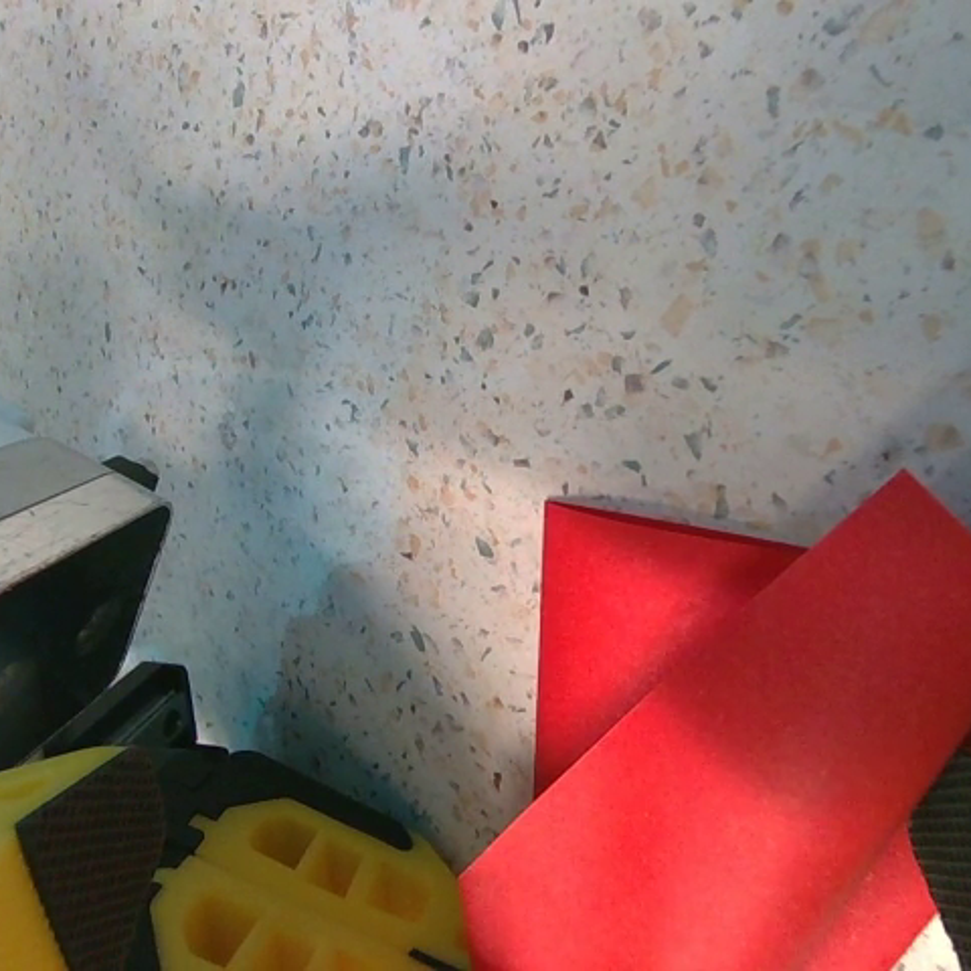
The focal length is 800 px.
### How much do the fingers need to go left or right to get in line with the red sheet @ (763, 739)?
right: 26 millimetres

